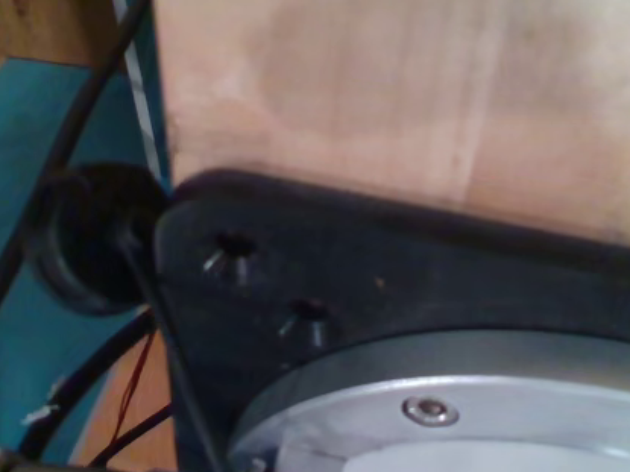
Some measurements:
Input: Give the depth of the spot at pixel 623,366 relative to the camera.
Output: 128 mm
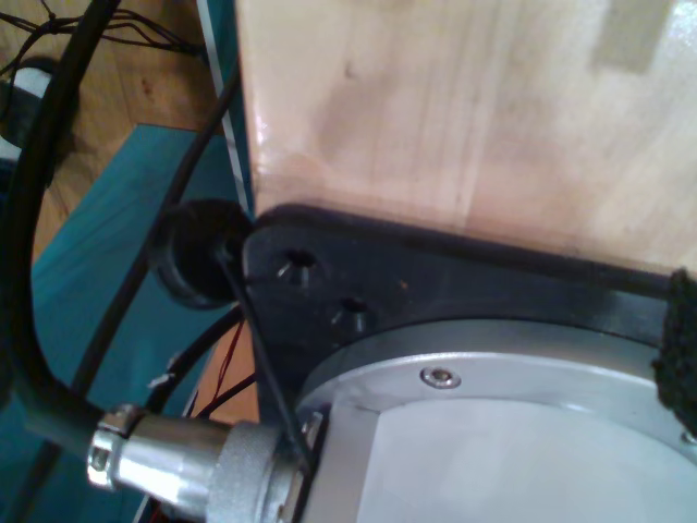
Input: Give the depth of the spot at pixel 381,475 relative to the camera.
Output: 146 mm
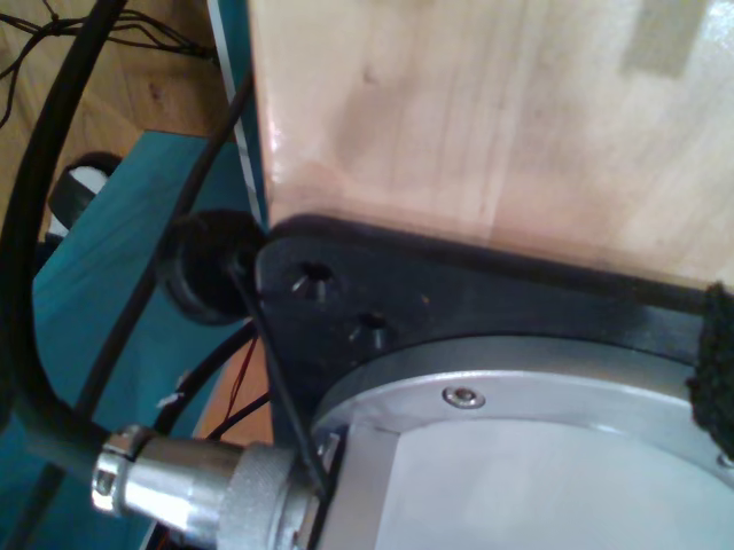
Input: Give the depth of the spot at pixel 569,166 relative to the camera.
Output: 111 mm
